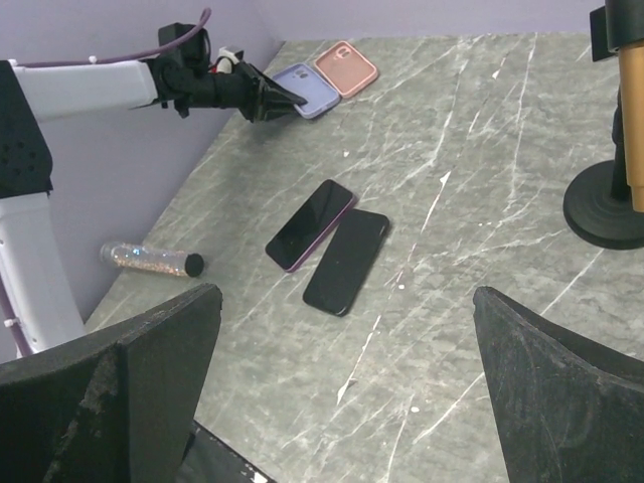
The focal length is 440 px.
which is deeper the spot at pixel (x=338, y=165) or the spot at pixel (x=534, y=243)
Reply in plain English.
The spot at pixel (x=338, y=165) lies farther out.
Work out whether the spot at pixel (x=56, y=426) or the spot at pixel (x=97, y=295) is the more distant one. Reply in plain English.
the spot at pixel (x=97, y=295)
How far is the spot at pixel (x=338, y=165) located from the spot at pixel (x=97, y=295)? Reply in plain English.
Around 50.6 centimeters, point to point.
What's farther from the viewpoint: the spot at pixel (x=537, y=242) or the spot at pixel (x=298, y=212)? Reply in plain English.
I think the spot at pixel (x=298, y=212).
